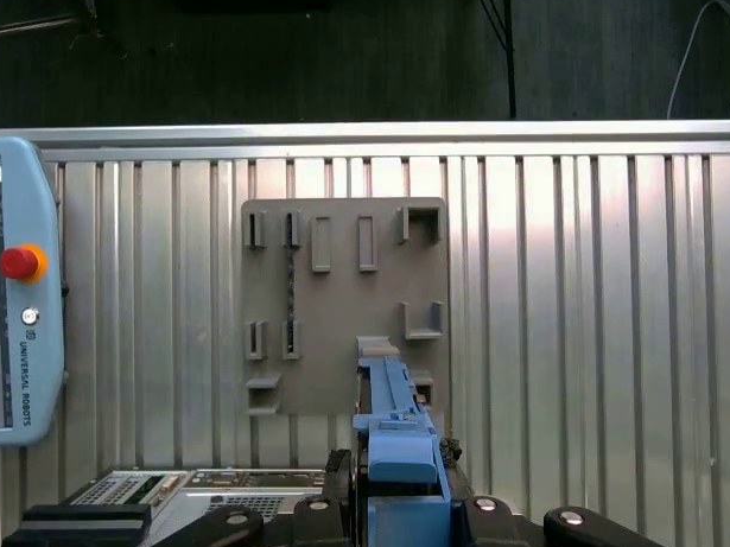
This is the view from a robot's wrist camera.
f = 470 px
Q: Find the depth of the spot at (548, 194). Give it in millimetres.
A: 491 millimetres.
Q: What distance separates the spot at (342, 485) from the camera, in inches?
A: 5.1 inches.
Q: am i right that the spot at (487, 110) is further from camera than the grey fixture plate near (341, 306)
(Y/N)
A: Y.
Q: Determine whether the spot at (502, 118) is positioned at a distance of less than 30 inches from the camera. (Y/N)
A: N.
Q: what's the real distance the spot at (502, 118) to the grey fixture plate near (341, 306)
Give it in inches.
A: 41.5 inches.
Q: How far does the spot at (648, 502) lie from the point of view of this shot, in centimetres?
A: 48.4 centimetres.
